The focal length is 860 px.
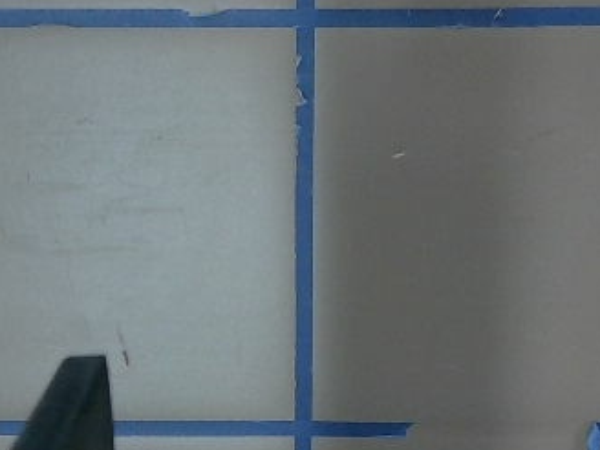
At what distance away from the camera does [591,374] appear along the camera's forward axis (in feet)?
1.631

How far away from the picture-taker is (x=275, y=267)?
1.573 ft

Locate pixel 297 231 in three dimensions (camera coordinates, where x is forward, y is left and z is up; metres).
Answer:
(0.473, 0.002, -0.003)

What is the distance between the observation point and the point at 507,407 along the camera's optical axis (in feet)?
1.653

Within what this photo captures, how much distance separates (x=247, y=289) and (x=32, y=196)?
0.424 ft

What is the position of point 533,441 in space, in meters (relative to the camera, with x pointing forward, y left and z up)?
(0.510, -0.137, -0.127)

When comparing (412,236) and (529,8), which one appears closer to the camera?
(529,8)

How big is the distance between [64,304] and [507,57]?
0.915 ft

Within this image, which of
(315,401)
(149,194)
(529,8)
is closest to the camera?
(529,8)

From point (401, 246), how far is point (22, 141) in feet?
0.701

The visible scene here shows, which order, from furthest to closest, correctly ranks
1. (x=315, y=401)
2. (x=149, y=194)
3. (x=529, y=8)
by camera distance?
(x=315, y=401) > (x=149, y=194) > (x=529, y=8)

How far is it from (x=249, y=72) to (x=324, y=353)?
166mm

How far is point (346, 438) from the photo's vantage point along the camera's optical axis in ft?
1.677

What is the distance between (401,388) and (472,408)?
0.044m

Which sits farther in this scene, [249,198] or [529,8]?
[249,198]

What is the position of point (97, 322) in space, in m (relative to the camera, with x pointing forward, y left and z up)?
(0.490, 0.114, -0.055)

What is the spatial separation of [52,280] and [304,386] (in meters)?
0.155

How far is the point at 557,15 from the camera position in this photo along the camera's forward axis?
17.25 inches

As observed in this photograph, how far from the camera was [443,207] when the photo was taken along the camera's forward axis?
1.539 feet

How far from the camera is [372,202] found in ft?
1.537

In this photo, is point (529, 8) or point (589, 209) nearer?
point (529, 8)

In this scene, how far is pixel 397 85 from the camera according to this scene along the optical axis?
44.9cm

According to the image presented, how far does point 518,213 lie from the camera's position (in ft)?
1.541
